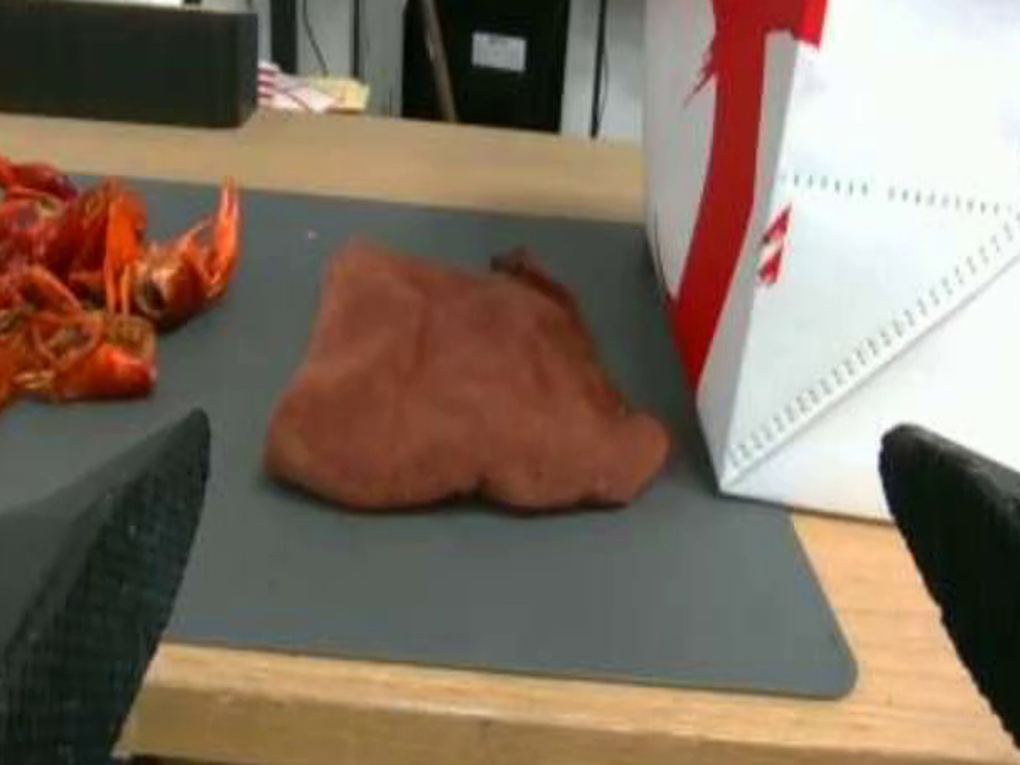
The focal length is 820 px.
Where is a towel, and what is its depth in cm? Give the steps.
Location: (462, 381)
Endpoints: (295, 370), (624, 394)
Apparent size = √((624 - 295)² + (394 - 370)²) = 330 px
Real size ≈ 14.9 cm
Distance from the camera = focal length × real size / apparent size = 820 × 14.9 / 330 = 37.0 cm
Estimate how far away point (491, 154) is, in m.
0.770
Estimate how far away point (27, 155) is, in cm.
64.8
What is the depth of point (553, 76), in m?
2.831
